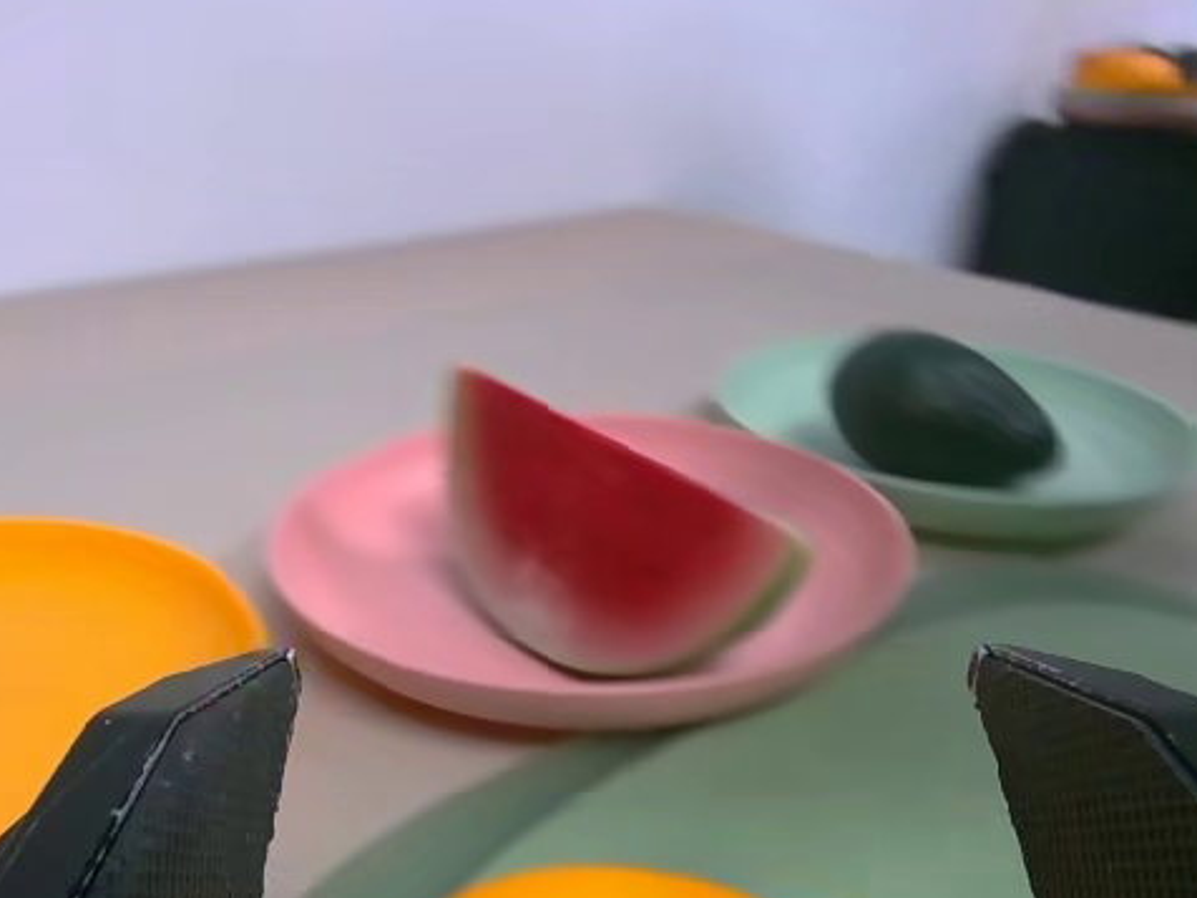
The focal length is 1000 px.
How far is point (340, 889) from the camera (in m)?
0.204
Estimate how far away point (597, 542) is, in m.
0.275
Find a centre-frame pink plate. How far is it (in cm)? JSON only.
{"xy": [360, 567], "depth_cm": 31.6}
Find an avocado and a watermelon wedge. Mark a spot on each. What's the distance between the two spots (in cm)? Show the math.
Avocado: at (926, 408), depth ≈ 37.4 cm
Watermelon wedge: at (607, 559), depth ≈ 27.3 cm
Gap across the image ≈ 14.1 cm
Depth gap = 37.4 - 27.3 = 10.1 cm
Distance = √(gap across the image² + depth gap²) = √(14.1² + 10.1²) = 17.3 cm
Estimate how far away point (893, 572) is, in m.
0.283
